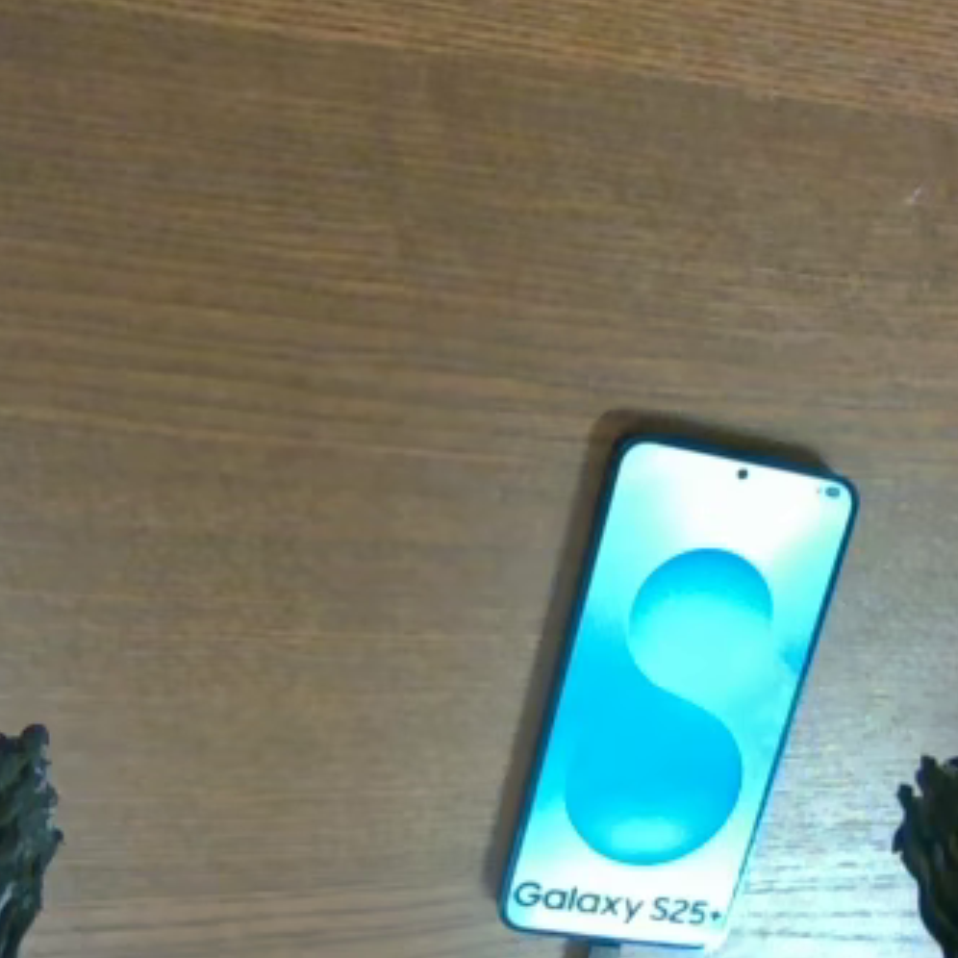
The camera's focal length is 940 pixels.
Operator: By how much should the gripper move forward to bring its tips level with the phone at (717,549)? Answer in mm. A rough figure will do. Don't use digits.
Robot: One hundred sixty-one millimetres.
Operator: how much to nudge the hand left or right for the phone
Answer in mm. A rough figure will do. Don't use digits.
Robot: Right: sixty-three millimetres.
